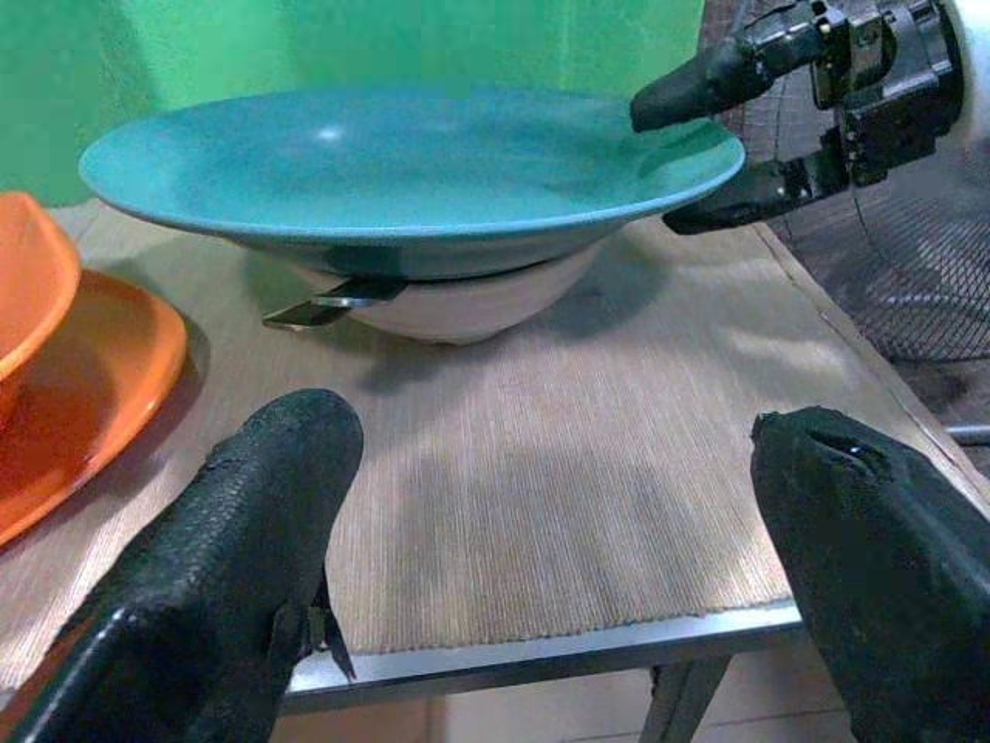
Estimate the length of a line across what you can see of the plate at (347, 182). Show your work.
Actual span ≈ 17.5 cm
Edge pixels: (88, 182), (721, 182)
Span in the image = 721 - 88 = 633 px
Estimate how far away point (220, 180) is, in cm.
24.6
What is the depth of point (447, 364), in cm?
26.5
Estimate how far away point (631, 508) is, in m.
0.210
